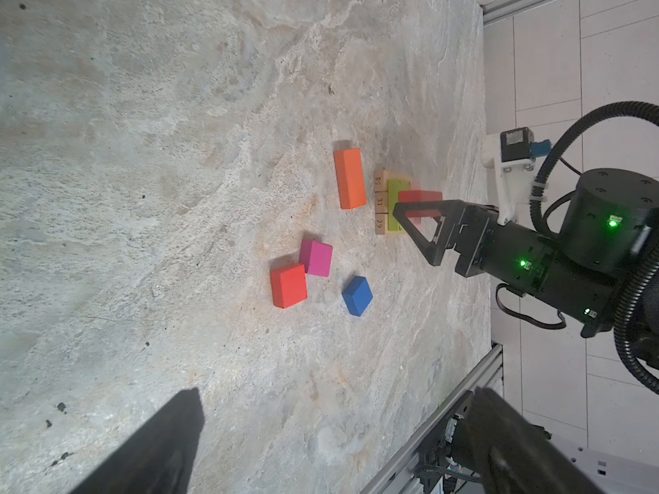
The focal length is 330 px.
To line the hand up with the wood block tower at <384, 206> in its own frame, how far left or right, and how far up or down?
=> right 65 mm, down 92 mm
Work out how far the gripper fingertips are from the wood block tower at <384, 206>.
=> ~335 mm
